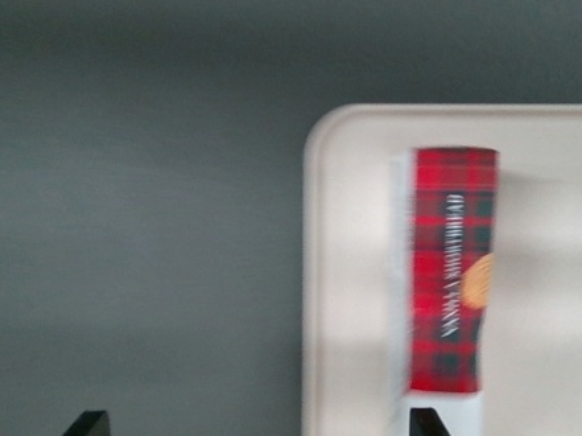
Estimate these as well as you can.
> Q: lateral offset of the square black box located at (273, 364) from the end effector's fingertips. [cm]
No square black box in view, so I can't say.
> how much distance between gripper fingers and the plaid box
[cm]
About 12.8 cm.
